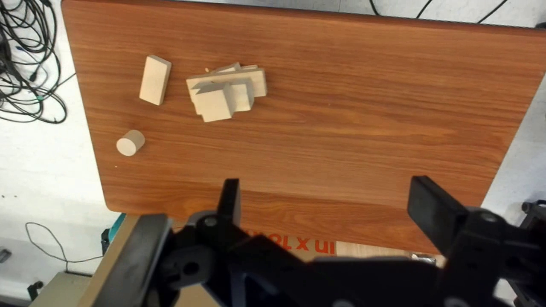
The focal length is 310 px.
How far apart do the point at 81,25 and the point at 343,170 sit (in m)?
0.40

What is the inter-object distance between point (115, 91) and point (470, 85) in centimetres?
46.2

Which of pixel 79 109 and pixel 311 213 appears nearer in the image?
pixel 311 213

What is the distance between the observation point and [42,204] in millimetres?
1554

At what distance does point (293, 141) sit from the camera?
441 mm

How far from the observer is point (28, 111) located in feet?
4.31

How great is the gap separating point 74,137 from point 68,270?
0.89m

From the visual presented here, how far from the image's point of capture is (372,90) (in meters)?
0.39

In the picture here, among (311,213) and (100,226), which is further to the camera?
(100,226)

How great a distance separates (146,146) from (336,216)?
31.4 cm

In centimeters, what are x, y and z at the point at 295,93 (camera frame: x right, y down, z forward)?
(2.8, -8.0, 40.7)

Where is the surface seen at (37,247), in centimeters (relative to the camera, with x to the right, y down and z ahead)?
(-129.0, 50.9, 171.1)

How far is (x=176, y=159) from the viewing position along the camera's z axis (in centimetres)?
47.8

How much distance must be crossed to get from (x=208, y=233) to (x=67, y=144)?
1.54 meters

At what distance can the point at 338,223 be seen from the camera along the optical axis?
1.648ft

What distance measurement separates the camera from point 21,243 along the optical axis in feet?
5.60

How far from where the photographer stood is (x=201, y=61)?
0.40 m

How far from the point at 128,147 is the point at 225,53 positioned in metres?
0.19

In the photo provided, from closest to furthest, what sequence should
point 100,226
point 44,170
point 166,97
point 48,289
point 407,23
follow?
point 407,23 → point 166,97 → point 44,170 → point 100,226 → point 48,289

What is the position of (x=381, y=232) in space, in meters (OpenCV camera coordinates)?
(0.173, 0.124, 0.501)

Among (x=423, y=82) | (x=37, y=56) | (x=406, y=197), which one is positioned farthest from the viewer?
(x=37, y=56)

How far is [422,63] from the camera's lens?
372 millimetres

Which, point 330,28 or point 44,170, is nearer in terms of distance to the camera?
point 330,28
